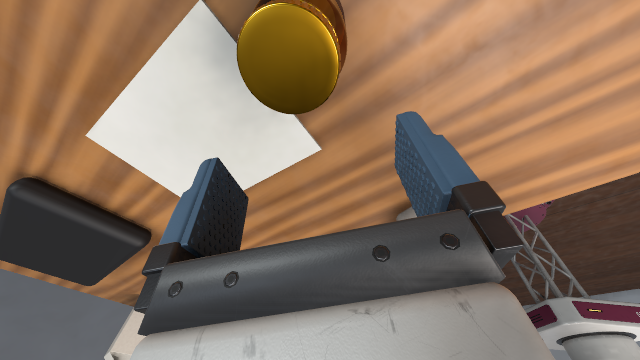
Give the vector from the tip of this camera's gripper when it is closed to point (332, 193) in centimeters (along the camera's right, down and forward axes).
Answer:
(2.2, 2.9, 17.6)

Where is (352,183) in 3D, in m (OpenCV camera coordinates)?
(0.042, 0.005, 0.292)

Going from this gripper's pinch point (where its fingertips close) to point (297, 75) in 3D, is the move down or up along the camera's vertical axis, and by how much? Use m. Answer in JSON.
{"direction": "up", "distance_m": 0.039}

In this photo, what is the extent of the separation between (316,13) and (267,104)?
0.150 ft

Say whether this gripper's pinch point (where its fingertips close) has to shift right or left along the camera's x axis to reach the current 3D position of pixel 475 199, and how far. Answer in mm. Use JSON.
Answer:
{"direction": "right", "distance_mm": 53}

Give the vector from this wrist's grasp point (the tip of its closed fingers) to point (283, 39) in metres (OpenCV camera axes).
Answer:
(-0.011, -0.049, -0.035)

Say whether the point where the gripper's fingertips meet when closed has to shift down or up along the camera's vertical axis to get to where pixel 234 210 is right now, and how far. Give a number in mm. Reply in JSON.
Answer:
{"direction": "down", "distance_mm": 27}

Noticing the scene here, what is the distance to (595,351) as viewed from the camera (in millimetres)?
744

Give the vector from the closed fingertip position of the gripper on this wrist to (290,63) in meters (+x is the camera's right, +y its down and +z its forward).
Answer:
(-0.009, -0.042, -0.028)

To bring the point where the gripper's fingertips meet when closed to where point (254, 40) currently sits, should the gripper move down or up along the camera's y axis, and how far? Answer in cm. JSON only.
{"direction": "up", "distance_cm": 4.9}

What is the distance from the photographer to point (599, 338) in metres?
0.752

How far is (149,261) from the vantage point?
0.083m

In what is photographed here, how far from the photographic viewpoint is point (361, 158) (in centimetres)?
26.3

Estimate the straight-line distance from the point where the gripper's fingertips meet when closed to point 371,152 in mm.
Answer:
142

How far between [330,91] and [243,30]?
4.5cm

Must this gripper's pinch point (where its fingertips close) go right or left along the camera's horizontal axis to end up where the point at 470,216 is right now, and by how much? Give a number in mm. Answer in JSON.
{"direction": "right", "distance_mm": 51}

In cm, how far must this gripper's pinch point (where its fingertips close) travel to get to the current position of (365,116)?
12.1

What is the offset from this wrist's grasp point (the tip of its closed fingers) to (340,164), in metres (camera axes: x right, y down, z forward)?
(0.029, -0.008, 0.140)

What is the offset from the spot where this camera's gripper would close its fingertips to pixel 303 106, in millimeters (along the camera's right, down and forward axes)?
(-4, -27, -15)

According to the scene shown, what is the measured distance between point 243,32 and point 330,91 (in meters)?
0.044
